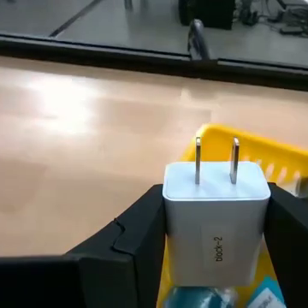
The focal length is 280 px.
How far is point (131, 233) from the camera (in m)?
0.069
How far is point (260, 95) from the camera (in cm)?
27.8
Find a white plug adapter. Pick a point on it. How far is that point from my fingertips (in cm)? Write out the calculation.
Where the fingertips would meet: pixel (220, 199), depth ≈ 10.9 cm
White plug adapter: pixel (216, 217), depth ≈ 9.3 cm
Ahead = object depth − fingertip depth = 9.3 − 10.9 = -1.6 cm
Right of the fingertips ≈ -0.3 cm
Down from the fingertips ≈ 0.4 cm
Distance = √(ahead² + right² + down²) = √((-1.6)² + (-0.3)² + 0.4²) = 1.7 cm
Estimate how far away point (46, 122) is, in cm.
23.4
